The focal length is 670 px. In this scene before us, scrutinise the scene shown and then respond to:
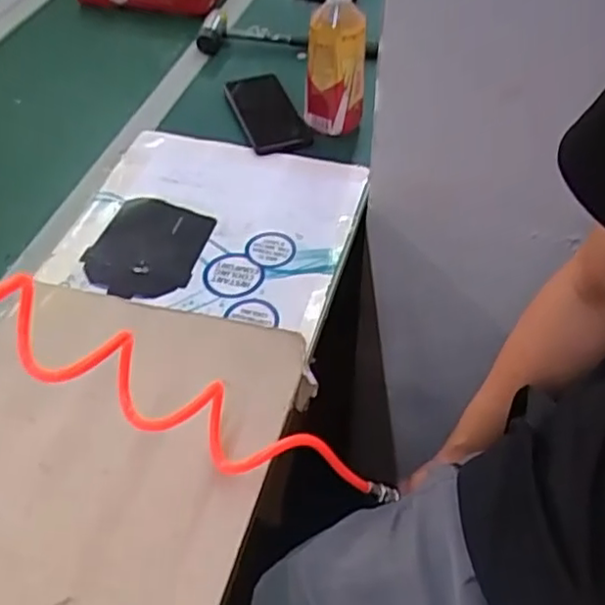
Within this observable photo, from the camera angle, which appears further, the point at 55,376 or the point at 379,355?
the point at 379,355

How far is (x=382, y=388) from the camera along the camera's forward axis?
37.58 inches

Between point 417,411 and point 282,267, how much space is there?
15.32 inches

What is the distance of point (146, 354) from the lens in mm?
633

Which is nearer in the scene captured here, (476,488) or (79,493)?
(476,488)

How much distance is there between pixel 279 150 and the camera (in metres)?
0.845

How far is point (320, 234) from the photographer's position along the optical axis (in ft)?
2.460

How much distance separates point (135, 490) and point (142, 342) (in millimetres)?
141

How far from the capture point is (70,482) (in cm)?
56.3

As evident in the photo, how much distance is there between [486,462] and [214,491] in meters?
0.226

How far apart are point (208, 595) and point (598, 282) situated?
1.194ft

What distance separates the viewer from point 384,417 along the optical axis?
979mm

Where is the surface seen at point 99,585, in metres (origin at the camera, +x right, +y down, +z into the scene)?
(-0.153, 0.214, 0.508)

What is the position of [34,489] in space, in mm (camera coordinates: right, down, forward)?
(-221, 155, 557)

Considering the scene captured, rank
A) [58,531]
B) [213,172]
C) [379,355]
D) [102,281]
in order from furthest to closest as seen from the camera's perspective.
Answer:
[379,355], [213,172], [102,281], [58,531]

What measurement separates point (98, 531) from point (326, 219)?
1.330 ft

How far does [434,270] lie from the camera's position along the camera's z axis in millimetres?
856

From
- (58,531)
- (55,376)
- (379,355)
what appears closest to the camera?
(55,376)

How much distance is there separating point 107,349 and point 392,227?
1.350 feet

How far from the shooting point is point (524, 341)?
539 mm

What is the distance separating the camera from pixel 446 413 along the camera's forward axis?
1.001m

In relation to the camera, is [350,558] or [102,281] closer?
[350,558]

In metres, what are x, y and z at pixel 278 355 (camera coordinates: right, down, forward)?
(-0.023, 0.051, 0.637)
